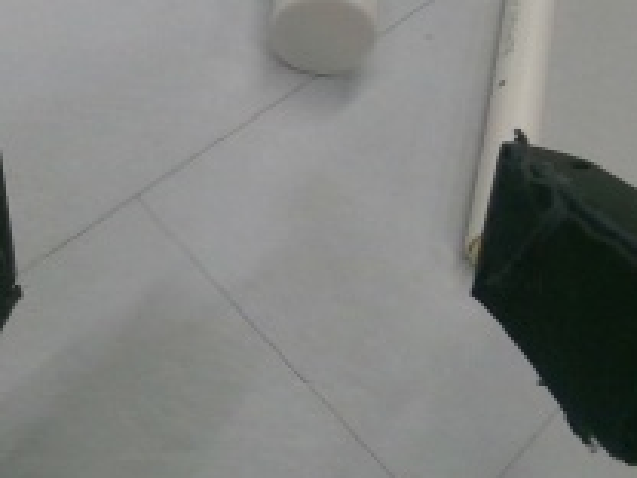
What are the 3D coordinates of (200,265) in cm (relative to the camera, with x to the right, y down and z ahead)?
(-2.5, 0.6, 14.0)

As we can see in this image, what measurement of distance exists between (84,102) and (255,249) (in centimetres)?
5.6

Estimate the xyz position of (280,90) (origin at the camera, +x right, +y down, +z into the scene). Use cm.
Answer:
(-1.0, -3.7, 16.9)

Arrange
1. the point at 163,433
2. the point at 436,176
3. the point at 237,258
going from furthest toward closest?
the point at 436,176
the point at 237,258
the point at 163,433

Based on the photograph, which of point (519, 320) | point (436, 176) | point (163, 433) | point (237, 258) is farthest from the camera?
point (436, 176)

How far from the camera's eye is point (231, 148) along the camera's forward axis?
0.513 ft

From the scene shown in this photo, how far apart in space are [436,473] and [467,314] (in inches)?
1.38

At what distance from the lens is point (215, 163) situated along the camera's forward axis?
0.15 metres

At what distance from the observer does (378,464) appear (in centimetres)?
12.9

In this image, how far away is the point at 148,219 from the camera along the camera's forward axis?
0.14 m

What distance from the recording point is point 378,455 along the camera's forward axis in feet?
0.42

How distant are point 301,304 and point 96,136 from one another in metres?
0.06

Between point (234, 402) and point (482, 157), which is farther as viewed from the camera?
point (482, 157)

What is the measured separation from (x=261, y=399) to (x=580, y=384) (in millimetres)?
60

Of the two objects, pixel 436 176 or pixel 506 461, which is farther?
pixel 436 176

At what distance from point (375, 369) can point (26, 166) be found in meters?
0.09

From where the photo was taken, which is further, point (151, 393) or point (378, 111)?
point (378, 111)

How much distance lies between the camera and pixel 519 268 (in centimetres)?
9.9

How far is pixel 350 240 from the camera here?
152 millimetres

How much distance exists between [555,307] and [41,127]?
0.12m

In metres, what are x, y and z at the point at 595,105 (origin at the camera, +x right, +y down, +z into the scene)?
(0.071, -0.035, 0.188)

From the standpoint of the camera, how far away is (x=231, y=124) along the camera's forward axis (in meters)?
0.16

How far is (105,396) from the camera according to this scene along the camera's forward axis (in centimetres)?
12.2
